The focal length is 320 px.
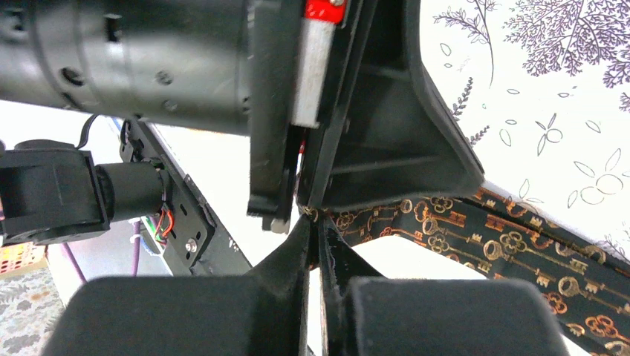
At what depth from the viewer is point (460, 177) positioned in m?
0.140

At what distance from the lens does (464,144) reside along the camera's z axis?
0.129 meters

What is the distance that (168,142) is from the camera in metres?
0.368

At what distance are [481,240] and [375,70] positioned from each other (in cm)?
12.7

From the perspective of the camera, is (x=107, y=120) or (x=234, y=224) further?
(x=107, y=120)

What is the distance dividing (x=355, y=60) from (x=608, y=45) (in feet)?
0.447

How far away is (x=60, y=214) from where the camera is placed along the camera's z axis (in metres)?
0.263

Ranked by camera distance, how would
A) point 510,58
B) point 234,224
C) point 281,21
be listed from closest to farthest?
point 281,21, point 510,58, point 234,224

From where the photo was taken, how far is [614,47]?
0.141 m

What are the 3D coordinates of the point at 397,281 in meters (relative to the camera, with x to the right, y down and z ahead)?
(0.008, 0.010, 0.033)

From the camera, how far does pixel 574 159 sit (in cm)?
15.3

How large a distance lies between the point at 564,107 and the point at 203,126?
0.164 meters

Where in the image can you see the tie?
(505, 245)

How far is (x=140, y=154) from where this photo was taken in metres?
0.387

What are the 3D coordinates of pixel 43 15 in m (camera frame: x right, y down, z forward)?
(-0.069, -0.042, 0.080)

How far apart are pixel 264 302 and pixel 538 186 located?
174 millimetres

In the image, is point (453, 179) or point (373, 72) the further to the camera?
point (453, 179)

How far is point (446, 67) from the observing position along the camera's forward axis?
0.597ft
